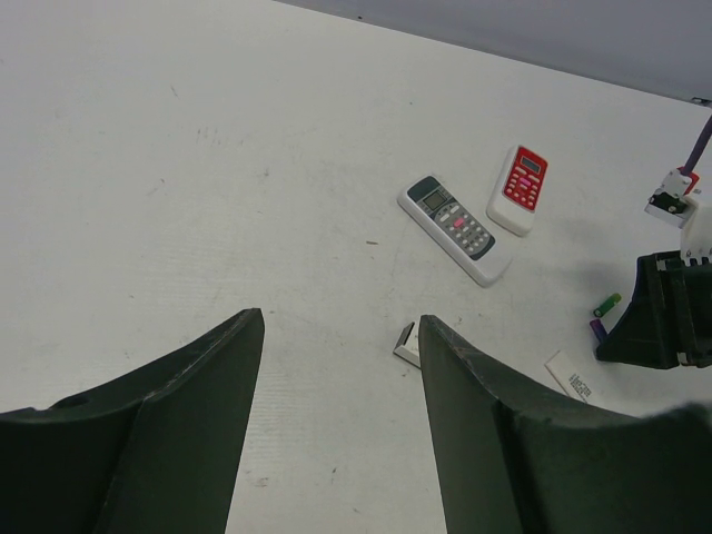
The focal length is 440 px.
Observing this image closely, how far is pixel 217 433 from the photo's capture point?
0.106 metres

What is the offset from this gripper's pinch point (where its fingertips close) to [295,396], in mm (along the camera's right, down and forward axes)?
(-41, 80, 192)

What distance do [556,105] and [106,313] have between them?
64.1cm

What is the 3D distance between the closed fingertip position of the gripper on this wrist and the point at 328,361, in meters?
0.221

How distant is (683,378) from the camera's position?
0.473 m

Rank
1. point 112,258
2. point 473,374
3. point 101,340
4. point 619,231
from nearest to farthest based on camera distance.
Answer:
point 473,374
point 101,340
point 112,258
point 619,231

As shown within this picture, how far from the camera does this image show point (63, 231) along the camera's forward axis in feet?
1.129

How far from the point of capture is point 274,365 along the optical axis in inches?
13.67

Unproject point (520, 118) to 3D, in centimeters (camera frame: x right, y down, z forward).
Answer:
(22.8, -21.0, 59.6)

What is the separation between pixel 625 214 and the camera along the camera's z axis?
0.573 metres

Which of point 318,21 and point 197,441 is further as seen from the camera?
point 318,21

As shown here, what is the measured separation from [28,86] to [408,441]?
1.505ft

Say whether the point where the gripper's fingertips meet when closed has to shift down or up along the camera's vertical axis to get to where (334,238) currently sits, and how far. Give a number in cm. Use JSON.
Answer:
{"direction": "up", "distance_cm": 4.9}

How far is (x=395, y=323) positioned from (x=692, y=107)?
0.758 metres

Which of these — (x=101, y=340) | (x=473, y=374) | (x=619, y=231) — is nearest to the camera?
(x=473, y=374)

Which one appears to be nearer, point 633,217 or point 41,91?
point 41,91

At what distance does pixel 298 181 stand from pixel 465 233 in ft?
0.581

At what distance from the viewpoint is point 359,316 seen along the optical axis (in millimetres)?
389

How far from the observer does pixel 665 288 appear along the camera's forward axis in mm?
369

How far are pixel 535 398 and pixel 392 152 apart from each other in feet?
1.455

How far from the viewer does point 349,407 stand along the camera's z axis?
351 mm

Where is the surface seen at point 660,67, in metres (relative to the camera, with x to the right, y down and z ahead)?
(0.530, -0.354, 0.747)

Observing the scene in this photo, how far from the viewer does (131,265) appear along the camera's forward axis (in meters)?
0.349

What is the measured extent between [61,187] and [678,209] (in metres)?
0.518

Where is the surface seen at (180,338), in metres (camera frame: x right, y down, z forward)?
(-0.133, 0.051, 0.335)

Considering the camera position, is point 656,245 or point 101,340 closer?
point 101,340

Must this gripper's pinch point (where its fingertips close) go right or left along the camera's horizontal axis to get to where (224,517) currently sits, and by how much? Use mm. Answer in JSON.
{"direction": "left", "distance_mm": 28}
